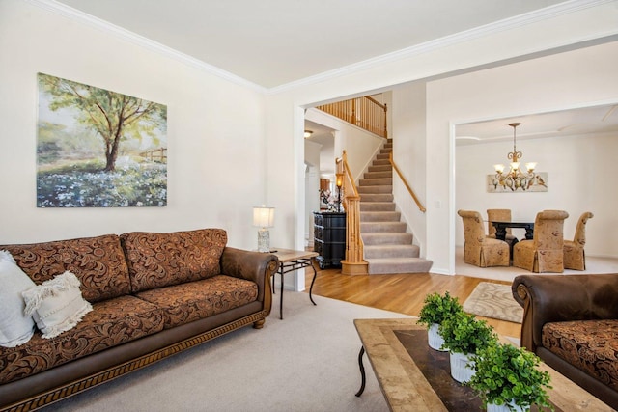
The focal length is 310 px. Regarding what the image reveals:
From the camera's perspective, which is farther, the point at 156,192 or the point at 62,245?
the point at 156,192

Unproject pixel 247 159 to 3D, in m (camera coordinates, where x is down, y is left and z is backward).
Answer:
(-0.62, 0.82, -4.11)

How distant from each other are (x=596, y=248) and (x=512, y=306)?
5.21 m

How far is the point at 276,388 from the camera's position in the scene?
76.5 inches

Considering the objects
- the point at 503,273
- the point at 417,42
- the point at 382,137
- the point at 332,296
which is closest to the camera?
the point at 417,42

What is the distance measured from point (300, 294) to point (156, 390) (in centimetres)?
219

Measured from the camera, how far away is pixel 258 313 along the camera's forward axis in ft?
9.18

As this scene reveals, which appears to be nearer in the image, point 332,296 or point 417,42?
point 417,42

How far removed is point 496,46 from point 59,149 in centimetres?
378

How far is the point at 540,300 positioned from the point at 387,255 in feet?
11.9

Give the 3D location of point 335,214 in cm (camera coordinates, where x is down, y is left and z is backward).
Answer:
(16, -49, -567)

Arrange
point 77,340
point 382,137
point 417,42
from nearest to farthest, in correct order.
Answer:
point 77,340
point 417,42
point 382,137

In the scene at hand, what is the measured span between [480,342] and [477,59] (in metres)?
2.57

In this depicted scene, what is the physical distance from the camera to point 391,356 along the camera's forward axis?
1468 millimetres

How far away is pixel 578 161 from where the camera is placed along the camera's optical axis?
22.5ft

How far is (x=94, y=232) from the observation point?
8.77ft

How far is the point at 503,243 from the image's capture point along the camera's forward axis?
5742 mm

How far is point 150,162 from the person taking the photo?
3.03m

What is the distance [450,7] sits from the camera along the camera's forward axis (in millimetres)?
2461

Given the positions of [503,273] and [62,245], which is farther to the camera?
[503,273]

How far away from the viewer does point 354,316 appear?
10.4ft

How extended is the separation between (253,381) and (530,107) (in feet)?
17.0

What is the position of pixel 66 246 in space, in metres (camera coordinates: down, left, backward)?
(0.29, 1.76, -2.21)
